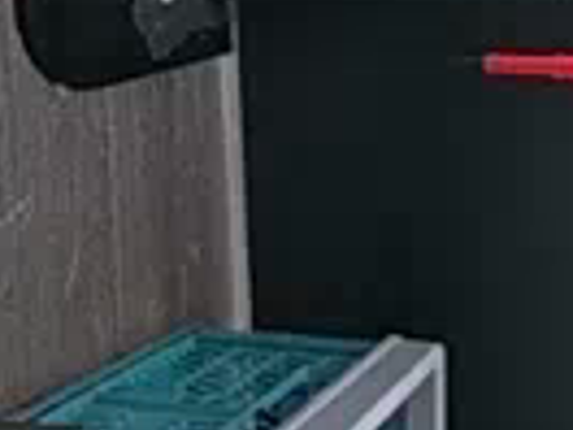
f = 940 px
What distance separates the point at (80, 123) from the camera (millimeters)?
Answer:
493 millimeters.
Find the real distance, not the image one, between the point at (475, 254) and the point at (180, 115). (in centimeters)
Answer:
18.8 centimeters.
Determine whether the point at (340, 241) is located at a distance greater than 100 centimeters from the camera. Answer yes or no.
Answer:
No.
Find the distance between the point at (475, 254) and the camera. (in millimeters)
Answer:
554 millimeters.
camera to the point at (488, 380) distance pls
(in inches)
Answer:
22.4 inches.
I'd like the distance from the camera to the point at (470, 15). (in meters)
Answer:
0.523 meters.
